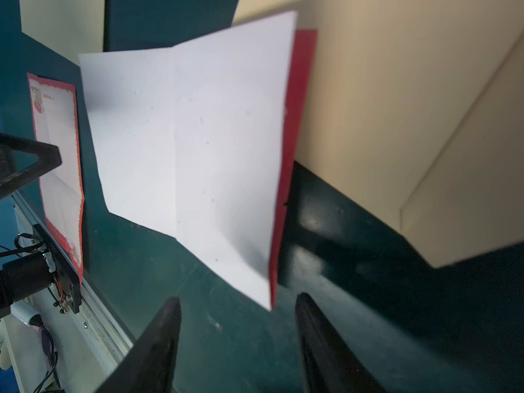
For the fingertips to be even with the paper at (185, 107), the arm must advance 7 centimeters.
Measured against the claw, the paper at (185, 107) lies left.
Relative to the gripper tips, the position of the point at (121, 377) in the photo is lower.
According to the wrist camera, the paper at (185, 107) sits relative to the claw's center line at 7 centimeters up.
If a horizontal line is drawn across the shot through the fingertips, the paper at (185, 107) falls above it.
